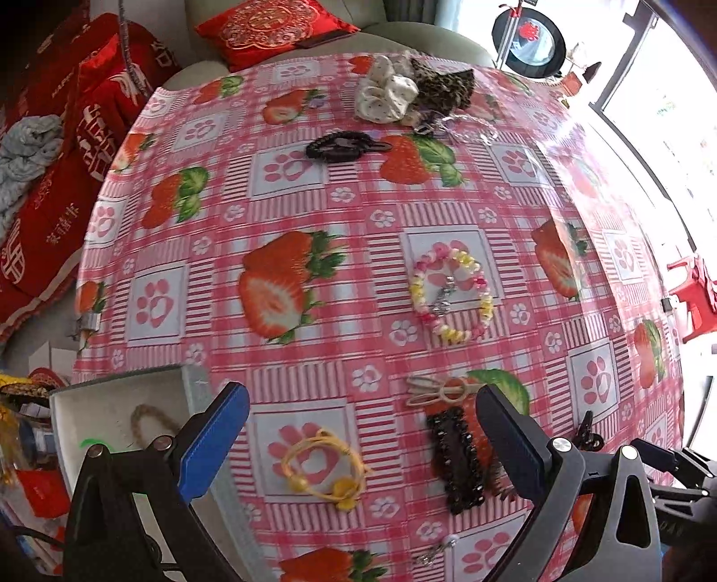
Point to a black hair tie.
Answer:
(336,146)

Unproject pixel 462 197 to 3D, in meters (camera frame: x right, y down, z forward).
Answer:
(0.092, -0.099, 0.227)

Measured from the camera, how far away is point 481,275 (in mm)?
204

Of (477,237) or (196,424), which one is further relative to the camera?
(477,237)

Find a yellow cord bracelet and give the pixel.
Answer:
(325, 470)

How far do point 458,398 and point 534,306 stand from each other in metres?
0.103

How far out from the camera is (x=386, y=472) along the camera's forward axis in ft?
0.529

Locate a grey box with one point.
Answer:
[112,403]

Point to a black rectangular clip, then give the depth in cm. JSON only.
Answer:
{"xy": [455, 461], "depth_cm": 15.7}

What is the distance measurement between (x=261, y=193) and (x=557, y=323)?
0.286m

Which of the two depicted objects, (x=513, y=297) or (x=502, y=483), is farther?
(x=513, y=297)

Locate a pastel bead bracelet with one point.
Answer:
[451,291]

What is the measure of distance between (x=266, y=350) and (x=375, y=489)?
12.3 cm

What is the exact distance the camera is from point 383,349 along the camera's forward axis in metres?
0.186

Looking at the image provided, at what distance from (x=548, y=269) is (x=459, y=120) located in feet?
0.678

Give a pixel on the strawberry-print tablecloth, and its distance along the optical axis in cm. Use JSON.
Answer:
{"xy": [314, 215], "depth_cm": 21.6}

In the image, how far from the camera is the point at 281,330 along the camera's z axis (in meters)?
0.188

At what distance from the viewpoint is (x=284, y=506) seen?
0.151 metres

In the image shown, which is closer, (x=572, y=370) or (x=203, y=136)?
(x=572, y=370)

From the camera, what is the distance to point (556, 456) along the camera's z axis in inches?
2.35

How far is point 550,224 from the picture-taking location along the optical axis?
0.735 feet

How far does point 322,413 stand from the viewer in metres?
0.172

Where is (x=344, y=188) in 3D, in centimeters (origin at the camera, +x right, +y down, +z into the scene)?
(-1.5, -10.3, 22.5)
